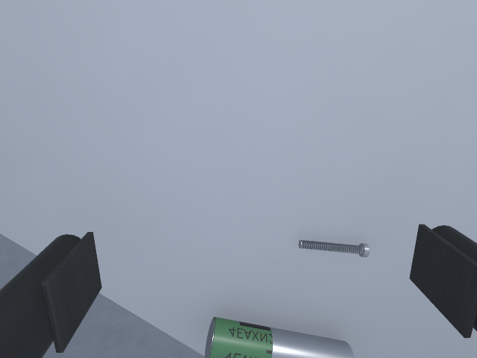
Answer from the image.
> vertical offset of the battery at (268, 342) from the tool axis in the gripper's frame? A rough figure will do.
down: 6 centimeters
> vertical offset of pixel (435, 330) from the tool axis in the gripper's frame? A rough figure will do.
down: 7 centimeters
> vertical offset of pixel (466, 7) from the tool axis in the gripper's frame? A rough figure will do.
up: 8 centimeters
